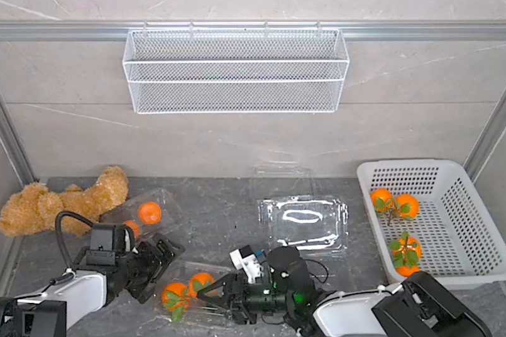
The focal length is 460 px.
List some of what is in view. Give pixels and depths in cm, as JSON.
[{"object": "white plastic basket", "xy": [452, 222], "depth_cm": 111.9}]
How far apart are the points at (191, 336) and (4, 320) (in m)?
0.491
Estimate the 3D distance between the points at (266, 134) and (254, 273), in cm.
41.6
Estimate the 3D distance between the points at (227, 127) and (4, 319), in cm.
76.5
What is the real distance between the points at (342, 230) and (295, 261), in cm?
27.6
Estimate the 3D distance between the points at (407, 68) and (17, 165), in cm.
97.7
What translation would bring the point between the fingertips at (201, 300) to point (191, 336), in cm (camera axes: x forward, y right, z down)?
4.2, -2.3, 8.2
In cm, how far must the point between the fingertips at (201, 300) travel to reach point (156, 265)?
11.7
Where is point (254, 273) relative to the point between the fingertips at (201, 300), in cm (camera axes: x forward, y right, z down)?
-0.6, 10.5, -5.4
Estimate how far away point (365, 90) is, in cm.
105.8
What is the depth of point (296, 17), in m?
0.929
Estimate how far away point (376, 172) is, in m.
1.137
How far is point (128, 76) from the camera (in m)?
0.891
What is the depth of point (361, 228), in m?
1.128
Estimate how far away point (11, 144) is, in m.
1.139
